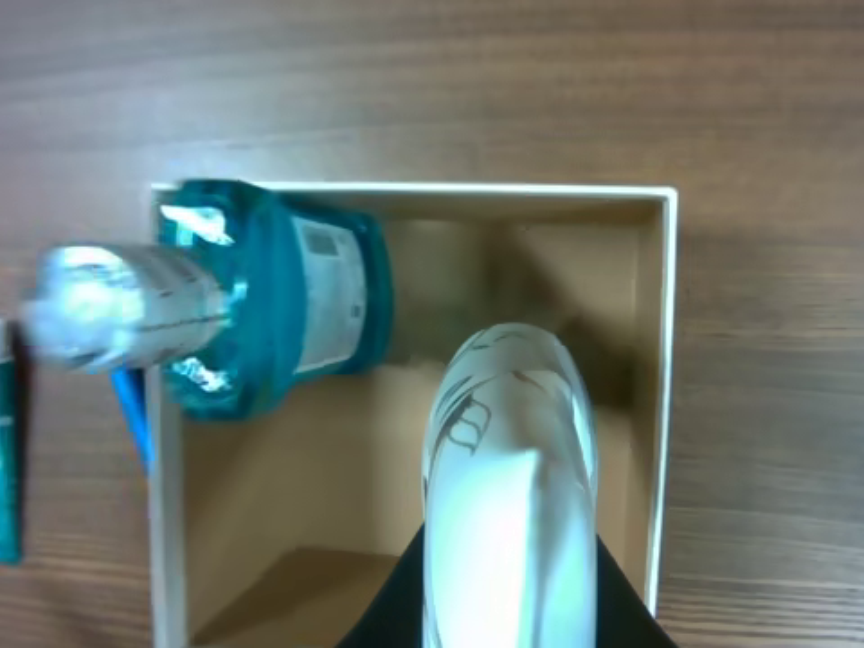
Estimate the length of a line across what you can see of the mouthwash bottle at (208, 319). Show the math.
Physical span ≈ 7.3 cm
Edge pixels: (185, 409), (244, 185)
Span in pixels = √((244 − 185)² + (409 − 185)²) = 232 px
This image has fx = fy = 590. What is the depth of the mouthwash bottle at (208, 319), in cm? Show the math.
Depth = focal length × physical span / span in pixels = 590 × 7.3 / 232 = 18.6 cm
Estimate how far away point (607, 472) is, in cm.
30.1
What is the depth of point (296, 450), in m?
0.32
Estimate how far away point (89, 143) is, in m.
0.32
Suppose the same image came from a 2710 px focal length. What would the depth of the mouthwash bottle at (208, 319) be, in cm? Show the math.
Depth = focal length × physical span / span in pixels = 2710 × 7.3 / 232 = 85.3 cm
